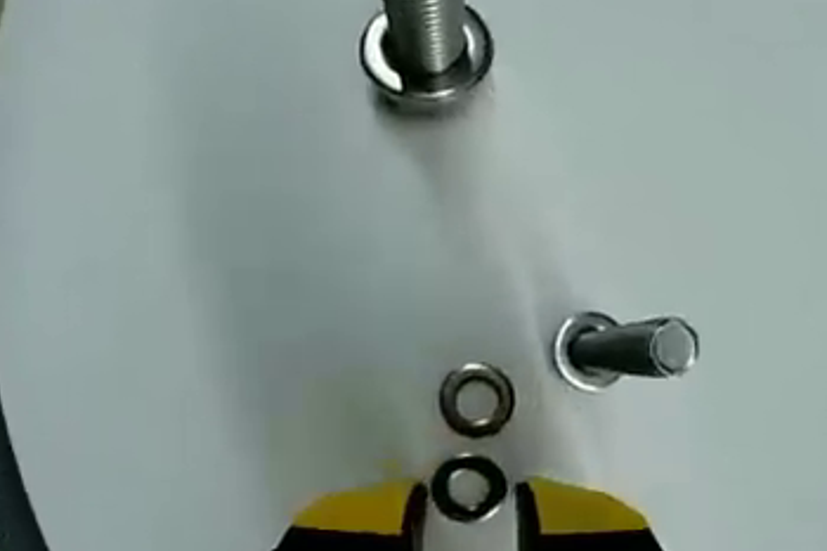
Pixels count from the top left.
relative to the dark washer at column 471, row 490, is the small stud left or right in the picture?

right

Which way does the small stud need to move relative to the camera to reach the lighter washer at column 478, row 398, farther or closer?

farther

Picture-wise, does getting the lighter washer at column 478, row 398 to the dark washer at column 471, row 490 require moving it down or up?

down

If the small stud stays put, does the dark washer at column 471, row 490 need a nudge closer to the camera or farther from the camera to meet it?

closer

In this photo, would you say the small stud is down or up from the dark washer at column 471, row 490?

up

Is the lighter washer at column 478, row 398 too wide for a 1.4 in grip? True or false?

false

